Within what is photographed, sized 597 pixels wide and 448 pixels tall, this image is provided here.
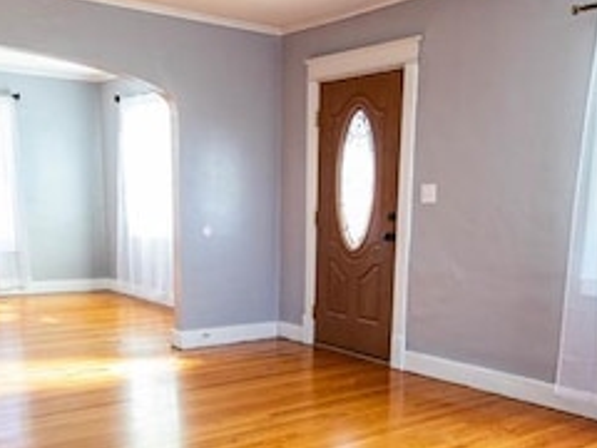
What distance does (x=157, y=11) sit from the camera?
18.7 ft

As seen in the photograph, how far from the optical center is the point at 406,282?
518cm

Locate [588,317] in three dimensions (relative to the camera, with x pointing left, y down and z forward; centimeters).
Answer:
(-162, 53, 392)

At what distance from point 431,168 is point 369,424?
75.9 inches

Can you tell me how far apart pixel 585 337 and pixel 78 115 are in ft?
23.6

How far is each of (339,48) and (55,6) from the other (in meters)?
2.03

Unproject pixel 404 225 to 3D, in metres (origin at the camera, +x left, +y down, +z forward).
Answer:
(-0.77, 0.04, 5.20)

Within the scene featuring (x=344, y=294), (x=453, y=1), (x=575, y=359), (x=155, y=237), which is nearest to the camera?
(x=575, y=359)

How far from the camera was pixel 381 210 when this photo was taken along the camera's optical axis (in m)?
5.43

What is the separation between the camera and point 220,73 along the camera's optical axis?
6.07 m

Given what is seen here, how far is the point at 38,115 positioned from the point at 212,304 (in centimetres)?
430

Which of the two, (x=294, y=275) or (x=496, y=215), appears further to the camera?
(x=294, y=275)

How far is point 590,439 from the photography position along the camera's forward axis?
3624 millimetres

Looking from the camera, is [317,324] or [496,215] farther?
[317,324]

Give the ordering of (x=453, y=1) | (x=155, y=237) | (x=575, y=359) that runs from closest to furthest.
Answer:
1. (x=575, y=359)
2. (x=453, y=1)
3. (x=155, y=237)

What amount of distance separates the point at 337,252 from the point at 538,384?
2.08 meters

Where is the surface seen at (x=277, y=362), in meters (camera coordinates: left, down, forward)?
(0.15, 1.08, 5.43)

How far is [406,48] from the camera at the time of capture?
517 cm

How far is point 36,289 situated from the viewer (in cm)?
902

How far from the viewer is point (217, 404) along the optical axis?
4236 millimetres

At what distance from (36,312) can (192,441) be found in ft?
15.2

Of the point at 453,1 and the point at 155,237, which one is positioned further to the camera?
the point at 155,237

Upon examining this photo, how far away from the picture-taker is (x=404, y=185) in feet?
17.1
